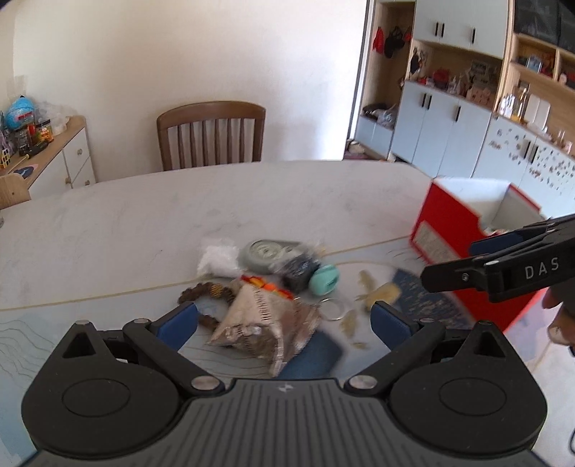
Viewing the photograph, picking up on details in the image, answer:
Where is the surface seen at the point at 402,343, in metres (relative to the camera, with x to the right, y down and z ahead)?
(0.038, 0.034, 0.077)

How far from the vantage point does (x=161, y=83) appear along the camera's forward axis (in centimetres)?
86.7

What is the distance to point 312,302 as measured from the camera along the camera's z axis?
283 millimetres

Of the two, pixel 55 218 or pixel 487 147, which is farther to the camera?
pixel 487 147

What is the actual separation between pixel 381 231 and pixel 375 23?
3.061 m

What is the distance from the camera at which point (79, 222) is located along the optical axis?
34.6 cm

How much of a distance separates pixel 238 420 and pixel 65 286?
334mm

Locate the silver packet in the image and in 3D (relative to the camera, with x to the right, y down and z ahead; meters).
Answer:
[262,323], at (-0.018, 0.065, 0.203)

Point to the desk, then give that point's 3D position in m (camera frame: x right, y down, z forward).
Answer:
[215,208], at (-0.107, -0.049, 0.405)

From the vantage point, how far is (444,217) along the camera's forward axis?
0.311 metres

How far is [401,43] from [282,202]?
3.039m

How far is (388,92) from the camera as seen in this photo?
2.674m

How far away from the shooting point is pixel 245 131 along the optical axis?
3.557ft

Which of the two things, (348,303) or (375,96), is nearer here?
(348,303)

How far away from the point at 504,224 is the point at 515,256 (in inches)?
18.77

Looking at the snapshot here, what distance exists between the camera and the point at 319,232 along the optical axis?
382mm

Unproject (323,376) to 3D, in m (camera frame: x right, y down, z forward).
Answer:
(0.034, 0.120, 0.215)

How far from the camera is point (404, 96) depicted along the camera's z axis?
84.70 inches

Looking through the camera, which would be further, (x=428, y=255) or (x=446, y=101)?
(x=446, y=101)
